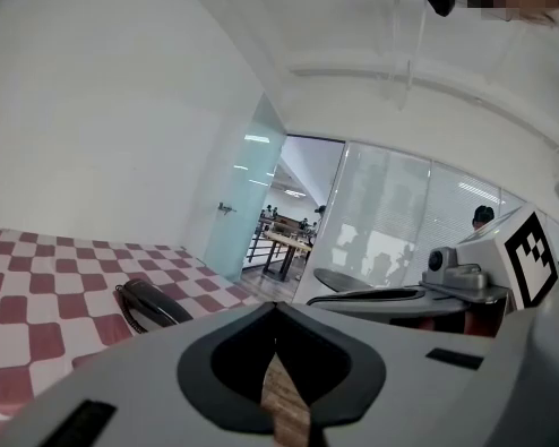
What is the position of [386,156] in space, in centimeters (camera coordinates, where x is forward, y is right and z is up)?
(190.7, 137.1, 84.5)

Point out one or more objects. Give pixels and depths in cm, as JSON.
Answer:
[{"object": "telephone", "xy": [152, 304], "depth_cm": 29.7}]

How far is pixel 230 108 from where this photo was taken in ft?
4.691

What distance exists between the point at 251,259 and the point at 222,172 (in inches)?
79.93

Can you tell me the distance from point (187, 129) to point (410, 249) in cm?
258.2

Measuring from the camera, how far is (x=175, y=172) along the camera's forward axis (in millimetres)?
1220

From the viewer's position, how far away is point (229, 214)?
183.4 centimetres

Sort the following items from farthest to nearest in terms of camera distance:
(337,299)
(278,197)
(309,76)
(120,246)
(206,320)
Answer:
(278,197) > (309,76) > (120,246) > (337,299) > (206,320)

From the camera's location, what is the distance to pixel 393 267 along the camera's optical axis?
179.6 centimetres

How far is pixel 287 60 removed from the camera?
2059 millimetres

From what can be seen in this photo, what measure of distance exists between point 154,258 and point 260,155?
1765 mm

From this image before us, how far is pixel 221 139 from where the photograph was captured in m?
1.496

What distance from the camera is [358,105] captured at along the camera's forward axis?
202.3 centimetres

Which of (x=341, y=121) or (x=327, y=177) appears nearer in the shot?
(x=341, y=121)

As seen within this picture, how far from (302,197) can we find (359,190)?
1591 mm

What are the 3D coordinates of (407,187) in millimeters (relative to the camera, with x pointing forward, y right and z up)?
(1793, 1568, 432)

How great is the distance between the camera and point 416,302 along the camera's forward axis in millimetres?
91

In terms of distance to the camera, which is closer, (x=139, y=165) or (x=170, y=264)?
(x=170, y=264)
